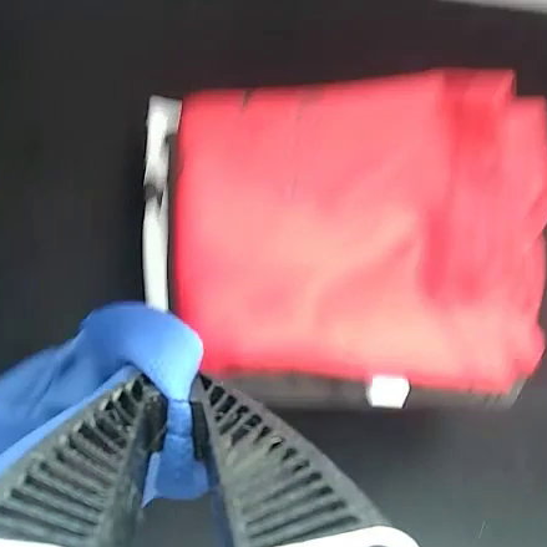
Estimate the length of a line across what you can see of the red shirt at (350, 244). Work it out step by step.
Real size ≈ 19.3 cm
Edge pixels: (143, 263), (545, 227)
Size in pixels = √((545 - 143)² + (263 - 227)²) = 404 px
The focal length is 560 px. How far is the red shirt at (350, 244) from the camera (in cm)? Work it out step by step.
Depth = focal length · real size / size in pixels = 560 · 19.3 / 404 = 26.8 cm
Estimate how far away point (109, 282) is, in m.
0.302
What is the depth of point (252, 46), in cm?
36.0
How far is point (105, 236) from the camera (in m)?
0.309
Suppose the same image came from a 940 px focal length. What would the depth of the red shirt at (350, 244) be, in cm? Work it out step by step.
Depth = focal length · real size / size in pixels = 940 · 19.3 / 404 = 44.9 cm
